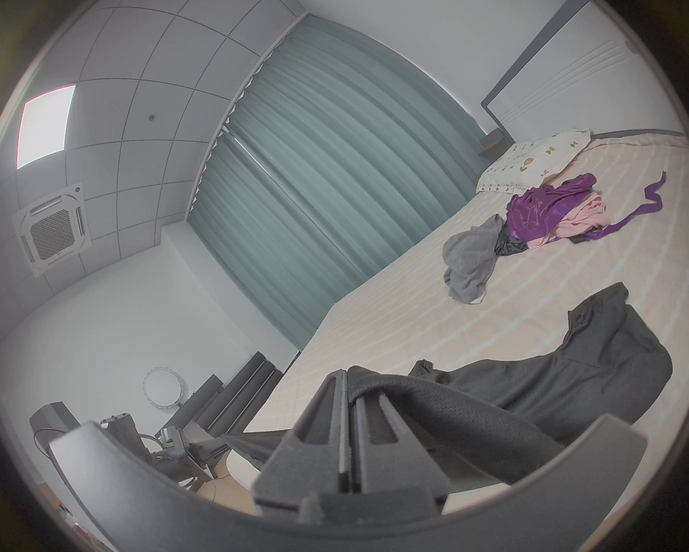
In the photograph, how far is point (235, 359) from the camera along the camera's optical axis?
7.353 feet

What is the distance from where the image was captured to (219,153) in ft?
5.89

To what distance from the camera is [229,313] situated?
2.28 metres

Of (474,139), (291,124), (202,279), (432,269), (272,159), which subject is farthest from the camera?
(202,279)

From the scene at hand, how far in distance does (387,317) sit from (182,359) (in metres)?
2.62

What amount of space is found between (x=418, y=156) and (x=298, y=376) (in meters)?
1.75

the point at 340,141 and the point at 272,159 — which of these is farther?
the point at 272,159

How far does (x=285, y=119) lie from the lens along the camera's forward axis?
144.2 cm

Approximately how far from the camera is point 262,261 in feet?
7.24

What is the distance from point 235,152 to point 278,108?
2.371 ft

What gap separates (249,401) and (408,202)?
273.6 cm

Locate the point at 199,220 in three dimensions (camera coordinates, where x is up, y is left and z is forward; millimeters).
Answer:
(857, 2218, 2350)

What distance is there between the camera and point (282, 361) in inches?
96.45

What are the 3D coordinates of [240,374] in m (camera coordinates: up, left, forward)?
(-1.216, 1.280, 1.967)

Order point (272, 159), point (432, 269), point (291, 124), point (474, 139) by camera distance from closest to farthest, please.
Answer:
point (432, 269), point (474, 139), point (291, 124), point (272, 159)

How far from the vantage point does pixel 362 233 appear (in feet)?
5.56

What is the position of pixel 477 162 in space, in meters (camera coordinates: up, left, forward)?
(0.919, -1.074, 1.154)

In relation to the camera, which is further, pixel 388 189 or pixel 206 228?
pixel 206 228

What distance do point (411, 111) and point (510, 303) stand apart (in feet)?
5.36

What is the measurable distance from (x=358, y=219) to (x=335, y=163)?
21.69 inches

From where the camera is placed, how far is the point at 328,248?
1.86 metres

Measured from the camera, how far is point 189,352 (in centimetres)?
187.5
